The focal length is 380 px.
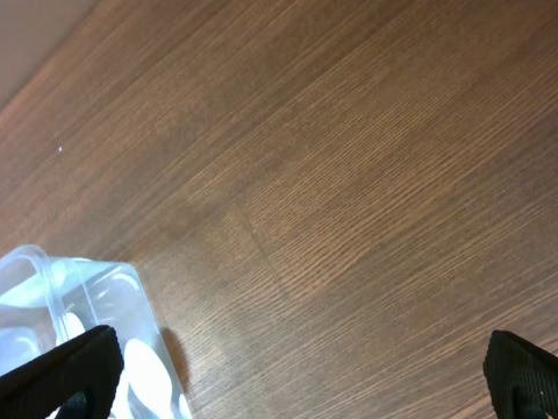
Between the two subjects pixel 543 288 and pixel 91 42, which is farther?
pixel 91 42

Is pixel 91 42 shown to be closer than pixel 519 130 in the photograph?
No

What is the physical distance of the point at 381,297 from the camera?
270 millimetres

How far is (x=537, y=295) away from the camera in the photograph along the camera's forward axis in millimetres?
233

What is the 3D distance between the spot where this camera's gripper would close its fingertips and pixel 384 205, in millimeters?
200

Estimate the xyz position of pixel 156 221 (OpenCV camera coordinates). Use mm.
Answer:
(-112, 11, 353)

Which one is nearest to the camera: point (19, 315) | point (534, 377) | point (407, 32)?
point (534, 377)

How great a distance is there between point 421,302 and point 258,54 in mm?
246

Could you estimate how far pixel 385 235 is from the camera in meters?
0.274

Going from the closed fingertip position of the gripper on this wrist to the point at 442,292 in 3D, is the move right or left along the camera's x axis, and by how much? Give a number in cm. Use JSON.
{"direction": "right", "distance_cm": 10.8}

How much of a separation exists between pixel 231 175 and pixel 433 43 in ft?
0.629

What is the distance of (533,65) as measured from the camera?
250mm

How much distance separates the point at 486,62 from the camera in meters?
0.262

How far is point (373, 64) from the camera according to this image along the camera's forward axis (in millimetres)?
294

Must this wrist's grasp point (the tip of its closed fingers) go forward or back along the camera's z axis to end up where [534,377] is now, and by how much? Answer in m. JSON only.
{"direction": "back", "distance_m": 0.022}

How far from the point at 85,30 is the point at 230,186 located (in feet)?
0.856

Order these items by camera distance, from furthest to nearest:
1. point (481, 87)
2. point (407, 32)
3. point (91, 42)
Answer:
point (91, 42) > point (407, 32) > point (481, 87)

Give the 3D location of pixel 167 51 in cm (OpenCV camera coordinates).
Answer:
(-10.8, -15.4, 37.4)

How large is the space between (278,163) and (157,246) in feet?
0.444

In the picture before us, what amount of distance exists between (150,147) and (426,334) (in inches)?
11.40

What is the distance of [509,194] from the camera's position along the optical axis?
24.6 cm

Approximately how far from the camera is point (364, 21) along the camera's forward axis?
11.86 inches

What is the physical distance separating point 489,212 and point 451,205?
25 mm

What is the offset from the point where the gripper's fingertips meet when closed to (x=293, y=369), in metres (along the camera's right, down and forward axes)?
(0.006, 0.087, 0.193)

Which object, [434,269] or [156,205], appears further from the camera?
[156,205]

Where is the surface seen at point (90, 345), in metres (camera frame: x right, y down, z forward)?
(-0.041, 0.030, 0.085)

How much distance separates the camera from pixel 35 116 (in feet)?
1.420
